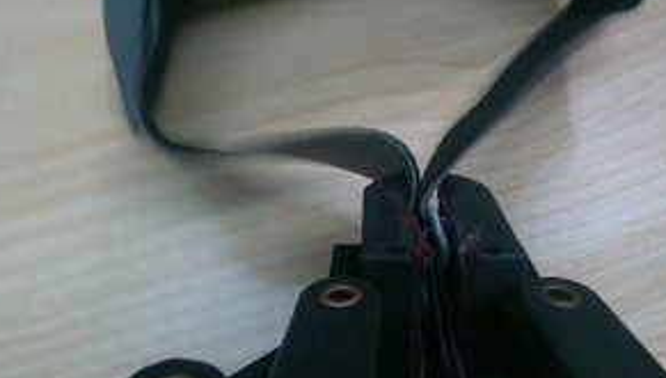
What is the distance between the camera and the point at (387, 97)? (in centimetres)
about 16.2 cm
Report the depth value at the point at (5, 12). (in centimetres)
about 20.4 cm
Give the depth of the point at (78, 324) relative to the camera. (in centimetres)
about 12.9 cm
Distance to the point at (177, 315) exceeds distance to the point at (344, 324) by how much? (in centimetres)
about 6.0 cm
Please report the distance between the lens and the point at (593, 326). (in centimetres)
about 6.4 cm
